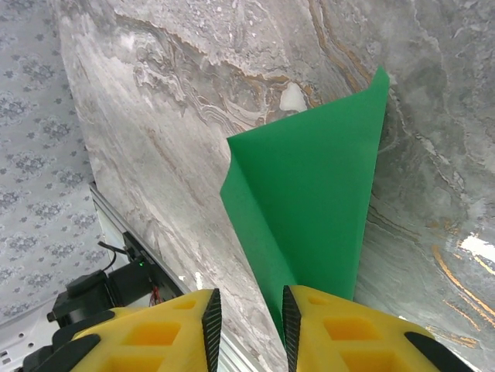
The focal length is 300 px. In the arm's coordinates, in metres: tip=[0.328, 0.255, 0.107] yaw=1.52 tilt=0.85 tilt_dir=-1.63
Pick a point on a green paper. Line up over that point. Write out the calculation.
Green paper: at (296, 189)
Going straight down, the gripper lands at: (394, 201)
Error right in the image ≈ -0.026 m
Error up in the image ≈ 0.013 m
Image right, in the arm's axes = (cos(yaw), sin(yaw)) = (cos(1.52), sin(1.52)) = (0.051, 0.999)
Image up, in the arm's axes = (-sin(yaw), cos(yaw)) = (-0.999, 0.051)
Move = error right × image right + error up × image up = -0.026 × (0.051, 0.999) + 0.013 × (-0.999, 0.051) = (-0.014, -0.025) m
Goal = tip + move = (0.328, 0.255) + (-0.014, -0.025) = (0.314, 0.230) m
Distance to move = √((-0.014)² + (-0.025)²) = 0.029 m
Lined up to begin with (within 0.02 m)? 0.029 ≥ 0.02, so no
